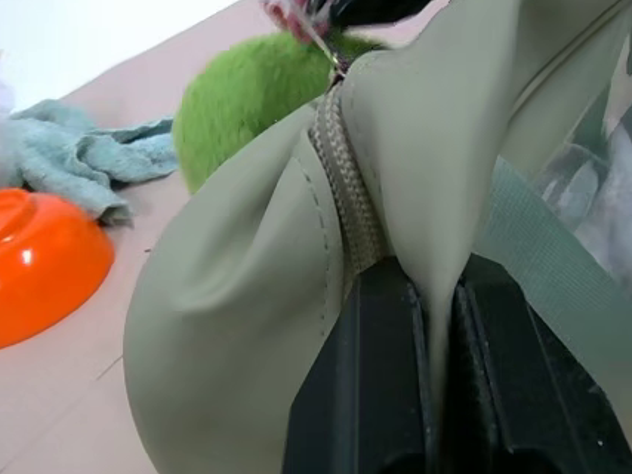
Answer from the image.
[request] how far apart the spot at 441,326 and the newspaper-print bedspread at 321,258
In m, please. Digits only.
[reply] Can't see any newspaper-print bedspread.
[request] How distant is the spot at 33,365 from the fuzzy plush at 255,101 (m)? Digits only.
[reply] 0.243
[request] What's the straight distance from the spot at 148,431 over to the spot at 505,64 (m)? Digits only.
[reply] 0.089
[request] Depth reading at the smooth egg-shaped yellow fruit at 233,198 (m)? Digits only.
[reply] Can't see any smooth egg-shaped yellow fruit.
